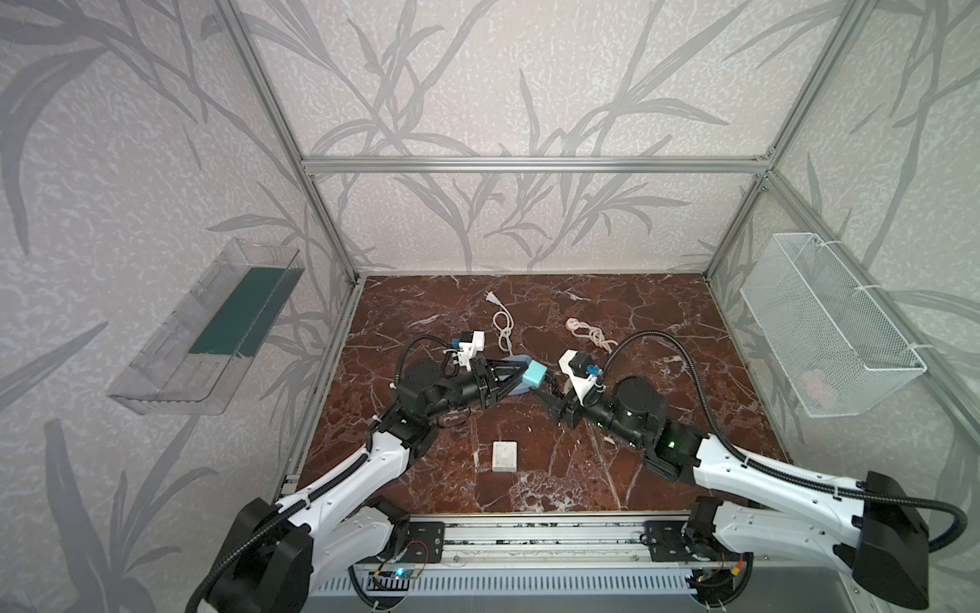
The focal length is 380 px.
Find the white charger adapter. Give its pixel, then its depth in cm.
(505, 459), 83.5 cm
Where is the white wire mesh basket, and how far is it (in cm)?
(844, 370), 63.2 cm
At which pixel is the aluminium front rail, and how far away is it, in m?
(639, 538), 0.737 m
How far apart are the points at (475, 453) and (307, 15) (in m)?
0.977
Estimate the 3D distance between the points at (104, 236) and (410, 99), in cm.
61.0
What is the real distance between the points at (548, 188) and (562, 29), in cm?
37.0
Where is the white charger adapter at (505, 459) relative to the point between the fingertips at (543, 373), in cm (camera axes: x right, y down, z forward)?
-7.7, 21.3, 12.1
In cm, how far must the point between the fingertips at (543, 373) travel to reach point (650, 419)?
22.3
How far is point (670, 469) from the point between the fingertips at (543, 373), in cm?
26.4
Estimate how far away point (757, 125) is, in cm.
91.4
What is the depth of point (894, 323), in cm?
64.4
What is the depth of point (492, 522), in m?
0.788
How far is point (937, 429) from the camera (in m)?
0.613
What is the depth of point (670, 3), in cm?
73.8
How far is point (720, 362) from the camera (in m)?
1.034
